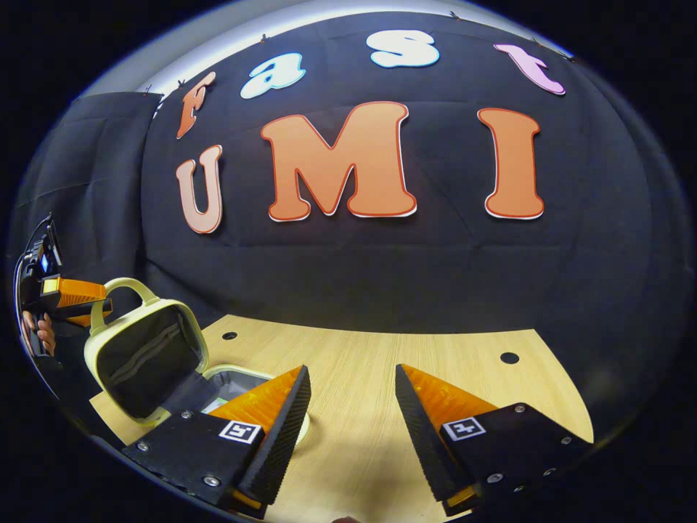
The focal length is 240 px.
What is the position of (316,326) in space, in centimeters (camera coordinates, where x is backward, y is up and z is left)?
(-69.6, -22.9, 10.1)

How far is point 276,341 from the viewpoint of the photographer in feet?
2.081

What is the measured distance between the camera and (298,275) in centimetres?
62.6

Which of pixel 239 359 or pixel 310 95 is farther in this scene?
pixel 239 359

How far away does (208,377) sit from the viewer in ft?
1.242

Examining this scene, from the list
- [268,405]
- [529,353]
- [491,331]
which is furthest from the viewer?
[491,331]

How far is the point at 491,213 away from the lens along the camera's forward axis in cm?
43.7

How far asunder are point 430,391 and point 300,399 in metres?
0.074

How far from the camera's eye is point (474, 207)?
444 millimetres

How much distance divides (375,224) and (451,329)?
39.5cm

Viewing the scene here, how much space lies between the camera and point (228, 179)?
1.901 feet

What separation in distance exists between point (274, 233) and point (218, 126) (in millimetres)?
475

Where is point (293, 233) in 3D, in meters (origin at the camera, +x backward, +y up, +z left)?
(-0.578, 0.081, 0.139)

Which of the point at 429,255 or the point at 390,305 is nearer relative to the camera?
the point at 429,255

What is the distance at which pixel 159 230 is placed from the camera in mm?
739

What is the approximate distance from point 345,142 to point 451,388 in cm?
53.3

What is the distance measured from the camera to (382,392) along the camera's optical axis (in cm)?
42.6

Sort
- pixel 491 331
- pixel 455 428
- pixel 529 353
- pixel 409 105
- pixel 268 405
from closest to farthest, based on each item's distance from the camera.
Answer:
pixel 455 428 → pixel 268 405 → pixel 409 105 → pixel 529 353 → pixel 491 331

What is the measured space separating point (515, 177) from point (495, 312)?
40.0 cm

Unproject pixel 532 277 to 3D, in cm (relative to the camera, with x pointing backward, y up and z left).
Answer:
(-46.1, -4.3, -47.2)

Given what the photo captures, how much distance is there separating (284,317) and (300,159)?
0.528 metres

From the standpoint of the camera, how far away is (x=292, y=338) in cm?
65.3

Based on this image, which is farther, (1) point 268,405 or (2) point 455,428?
(1) point 268,405
